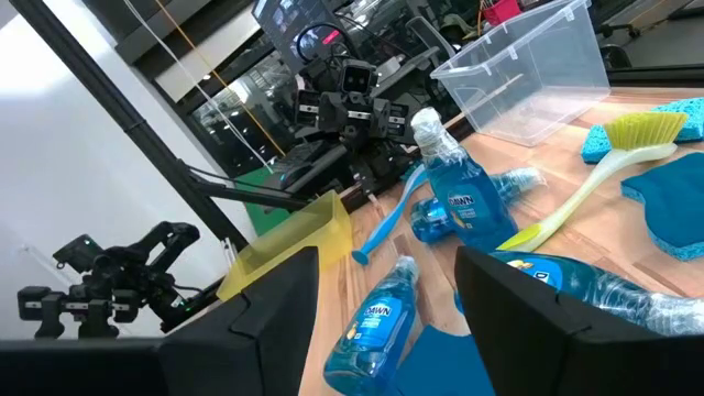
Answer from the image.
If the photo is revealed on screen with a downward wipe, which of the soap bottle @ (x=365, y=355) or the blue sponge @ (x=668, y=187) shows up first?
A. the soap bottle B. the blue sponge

B. the blue sponge

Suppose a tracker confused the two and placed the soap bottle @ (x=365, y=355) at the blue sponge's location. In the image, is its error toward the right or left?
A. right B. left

A. right

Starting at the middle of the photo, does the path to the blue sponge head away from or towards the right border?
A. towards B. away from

A. towards

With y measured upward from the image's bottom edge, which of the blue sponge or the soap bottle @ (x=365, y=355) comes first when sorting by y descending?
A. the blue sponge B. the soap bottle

A. the blue sponge

